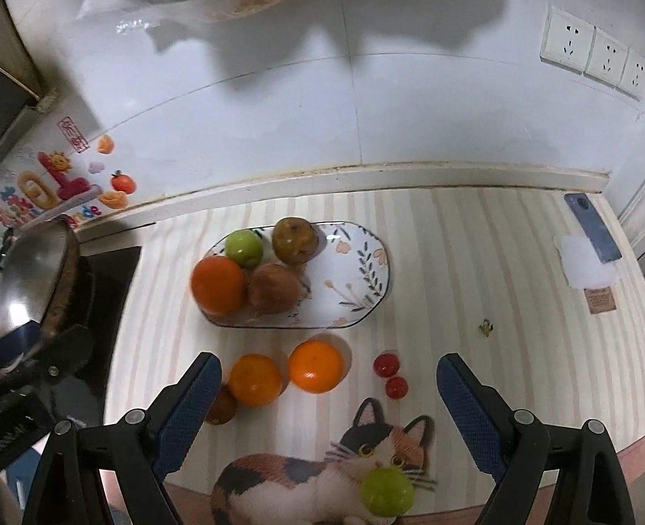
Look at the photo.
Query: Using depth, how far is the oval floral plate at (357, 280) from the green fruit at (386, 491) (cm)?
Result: Around 25.9 centimeters.
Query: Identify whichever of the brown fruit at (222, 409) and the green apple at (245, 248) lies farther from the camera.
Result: It's the green apple.
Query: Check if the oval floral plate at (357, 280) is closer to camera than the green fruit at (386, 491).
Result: no
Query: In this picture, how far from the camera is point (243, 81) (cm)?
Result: That's 31.3 centimeters.
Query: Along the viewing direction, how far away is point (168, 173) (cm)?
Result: Maybe 44.5 centimeters.
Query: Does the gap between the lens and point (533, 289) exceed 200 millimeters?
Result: yes
